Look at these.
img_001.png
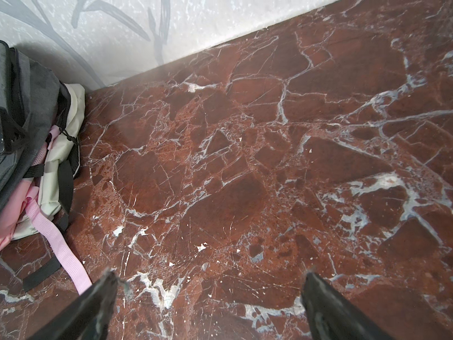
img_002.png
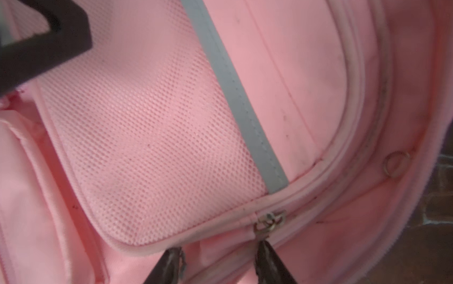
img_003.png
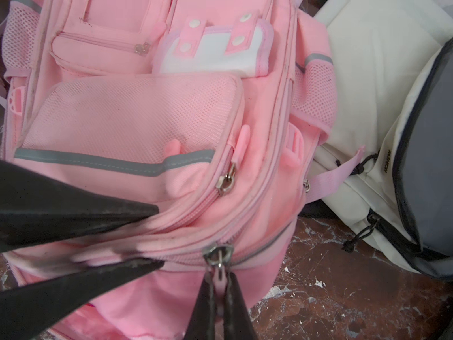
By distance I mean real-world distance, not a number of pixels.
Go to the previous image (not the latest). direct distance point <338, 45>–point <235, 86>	0.049 meters
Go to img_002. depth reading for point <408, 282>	0.162 meters
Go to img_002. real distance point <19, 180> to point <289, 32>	0.158 meters
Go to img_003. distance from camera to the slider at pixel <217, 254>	0.082 meters
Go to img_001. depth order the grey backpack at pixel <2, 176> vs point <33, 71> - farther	point <33, 71>
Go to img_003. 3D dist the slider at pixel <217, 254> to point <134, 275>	0.036 meters
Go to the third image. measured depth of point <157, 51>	0.193 meters
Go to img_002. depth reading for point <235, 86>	0.083 meters
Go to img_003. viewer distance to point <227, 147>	0.106 meters
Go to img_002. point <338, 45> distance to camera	0.084 meters
